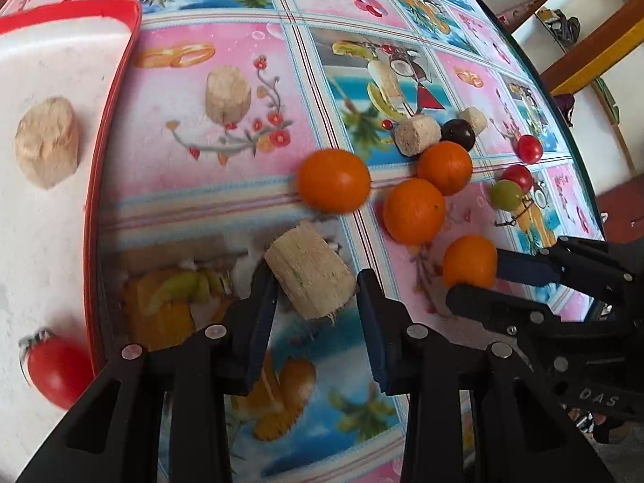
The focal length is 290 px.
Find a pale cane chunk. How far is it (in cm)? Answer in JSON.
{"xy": [310, 276], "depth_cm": 10.6}
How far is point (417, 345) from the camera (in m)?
0.07
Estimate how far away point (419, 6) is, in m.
0.30
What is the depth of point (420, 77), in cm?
22.8
